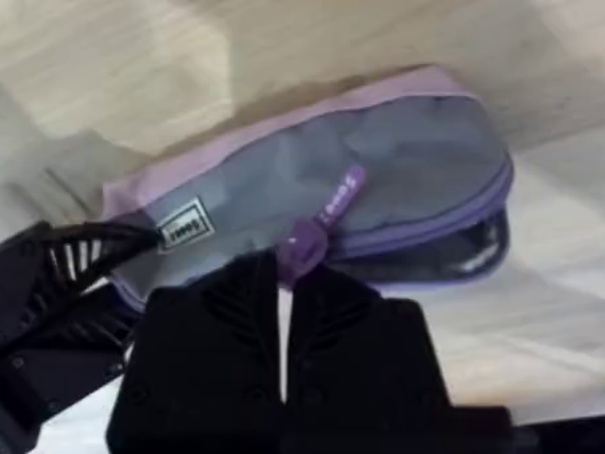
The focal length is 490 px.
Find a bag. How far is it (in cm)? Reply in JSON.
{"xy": [358, 184], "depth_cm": 21.3}
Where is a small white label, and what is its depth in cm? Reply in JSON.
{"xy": [186, 226], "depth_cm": 25.7}
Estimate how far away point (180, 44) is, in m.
0.247
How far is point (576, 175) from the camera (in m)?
0.287
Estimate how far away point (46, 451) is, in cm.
58.9
